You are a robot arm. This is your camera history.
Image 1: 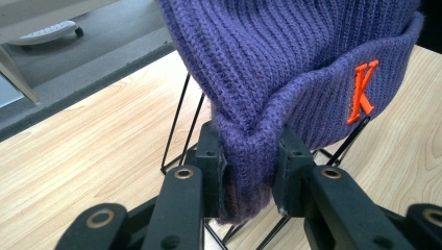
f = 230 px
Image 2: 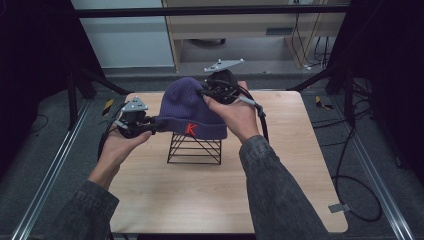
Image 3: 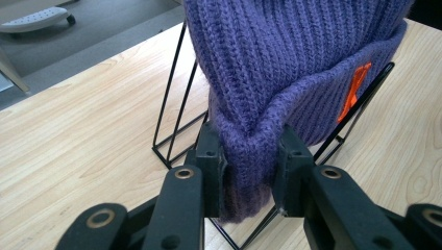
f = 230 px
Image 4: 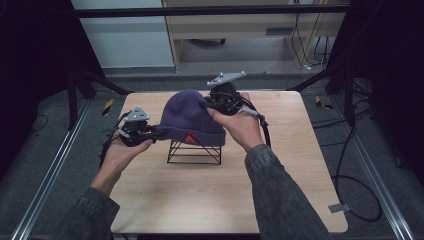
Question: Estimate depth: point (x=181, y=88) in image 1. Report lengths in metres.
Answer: 0.41m.

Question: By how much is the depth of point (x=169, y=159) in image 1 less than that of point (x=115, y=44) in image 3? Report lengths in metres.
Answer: 1.04m.

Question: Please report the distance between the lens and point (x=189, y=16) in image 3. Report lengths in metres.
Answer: 0.07m.

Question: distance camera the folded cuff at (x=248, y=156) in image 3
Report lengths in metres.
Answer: 0.08m.

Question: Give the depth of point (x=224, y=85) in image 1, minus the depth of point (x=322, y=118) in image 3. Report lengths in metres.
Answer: -0.04m.

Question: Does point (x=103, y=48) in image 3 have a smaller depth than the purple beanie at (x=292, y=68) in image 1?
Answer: No.

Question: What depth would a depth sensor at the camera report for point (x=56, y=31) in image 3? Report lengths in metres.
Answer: 1.45m.

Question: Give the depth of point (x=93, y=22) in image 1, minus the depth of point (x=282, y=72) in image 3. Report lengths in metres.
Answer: 1.56m.

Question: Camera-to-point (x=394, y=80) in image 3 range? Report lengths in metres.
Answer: 0.36m.

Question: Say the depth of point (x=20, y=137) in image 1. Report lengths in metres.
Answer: 0.35m.

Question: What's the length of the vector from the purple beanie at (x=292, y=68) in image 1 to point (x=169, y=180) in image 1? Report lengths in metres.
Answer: 0.06m.

